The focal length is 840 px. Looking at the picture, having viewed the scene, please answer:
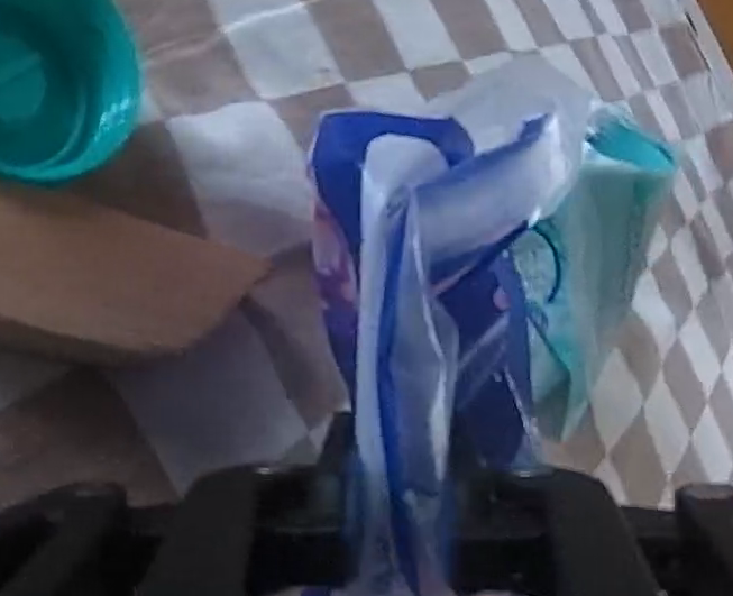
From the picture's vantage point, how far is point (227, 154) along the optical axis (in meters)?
0.188

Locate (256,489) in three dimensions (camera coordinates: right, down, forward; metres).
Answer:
(-0.013, 0.022, 0.094)

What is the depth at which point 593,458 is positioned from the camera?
0.275 metres

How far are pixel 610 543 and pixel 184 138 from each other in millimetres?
134

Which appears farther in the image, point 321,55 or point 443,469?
point 321,55

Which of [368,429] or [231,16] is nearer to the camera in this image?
[368,429]

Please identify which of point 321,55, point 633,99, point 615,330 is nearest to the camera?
point 321,55

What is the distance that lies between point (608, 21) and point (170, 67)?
356 mm

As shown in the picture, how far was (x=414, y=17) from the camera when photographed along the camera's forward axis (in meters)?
0.282

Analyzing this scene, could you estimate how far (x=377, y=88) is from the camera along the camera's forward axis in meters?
0.249

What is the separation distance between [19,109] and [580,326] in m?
0.171

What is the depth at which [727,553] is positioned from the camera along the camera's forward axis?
0.244 feet

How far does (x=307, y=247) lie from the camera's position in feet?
0.657

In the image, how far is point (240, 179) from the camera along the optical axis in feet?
0.619

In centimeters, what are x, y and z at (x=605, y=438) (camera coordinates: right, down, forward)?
(8.4, 5.1, 28.7)

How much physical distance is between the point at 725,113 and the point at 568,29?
201mm

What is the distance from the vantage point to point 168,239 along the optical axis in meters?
0.154

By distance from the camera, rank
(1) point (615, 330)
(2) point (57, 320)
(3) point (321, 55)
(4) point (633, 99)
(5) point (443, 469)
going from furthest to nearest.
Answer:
(4) point (633, 99), (1) point (615, 330), (3) point (321, 55), (2) point (57, 320), (5) point (443, 469)

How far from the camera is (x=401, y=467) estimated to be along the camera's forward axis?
111 mm

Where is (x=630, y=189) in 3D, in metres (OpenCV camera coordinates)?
(0.074, -0.030, 0.224)

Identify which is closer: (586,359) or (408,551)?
(408,551)

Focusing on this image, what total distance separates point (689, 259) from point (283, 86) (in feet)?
0.945

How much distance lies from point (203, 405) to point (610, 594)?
0.357 ft
